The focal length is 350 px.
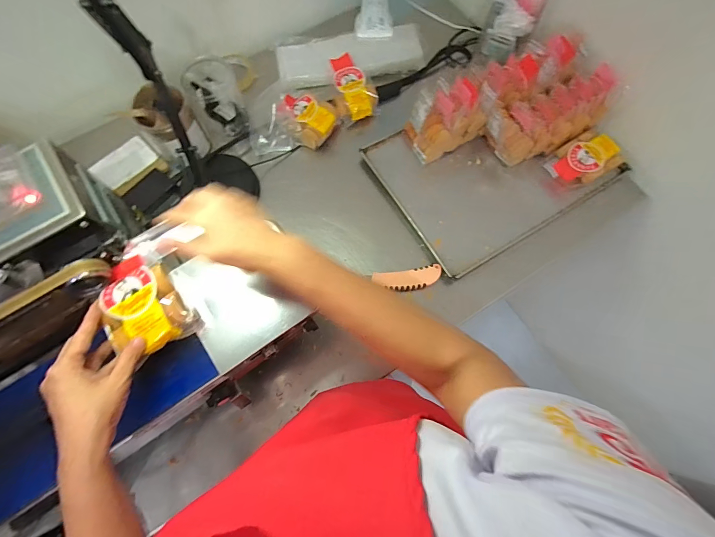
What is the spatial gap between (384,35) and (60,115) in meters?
0.647

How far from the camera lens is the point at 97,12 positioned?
14.18 inches

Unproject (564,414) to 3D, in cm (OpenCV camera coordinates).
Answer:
(14.4, 10.1, 24.2)

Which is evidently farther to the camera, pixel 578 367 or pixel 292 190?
pixel 578 367

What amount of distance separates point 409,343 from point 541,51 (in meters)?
0.632

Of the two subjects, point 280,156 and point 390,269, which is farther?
point 280,156

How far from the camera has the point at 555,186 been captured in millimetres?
670

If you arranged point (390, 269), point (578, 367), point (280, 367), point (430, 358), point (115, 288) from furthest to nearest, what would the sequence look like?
point (578, 367)
point (390, 269)
point (280, 367)
point (115, 288)
point (430, 358)

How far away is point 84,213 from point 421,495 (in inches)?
17.14

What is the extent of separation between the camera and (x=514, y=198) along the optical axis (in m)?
0.676

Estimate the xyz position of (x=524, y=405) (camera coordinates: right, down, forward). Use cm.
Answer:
(11.9, 9.8, 25.0)

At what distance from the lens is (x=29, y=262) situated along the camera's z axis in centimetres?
39.5

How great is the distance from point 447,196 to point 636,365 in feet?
2.856

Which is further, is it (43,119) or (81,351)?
(43,119)

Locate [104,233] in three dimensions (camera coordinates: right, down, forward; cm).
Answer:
(-30.7, -4.2, 42.4)

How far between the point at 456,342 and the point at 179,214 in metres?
0.328

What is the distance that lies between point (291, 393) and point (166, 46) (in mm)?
701

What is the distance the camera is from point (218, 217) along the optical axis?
1.153ft

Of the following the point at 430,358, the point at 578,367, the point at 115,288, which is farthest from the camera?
the point at 578,367

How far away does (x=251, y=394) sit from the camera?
1.845 feet

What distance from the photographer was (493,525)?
177mm

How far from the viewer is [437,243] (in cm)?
63.3

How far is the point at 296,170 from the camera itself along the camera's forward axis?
2.344ft
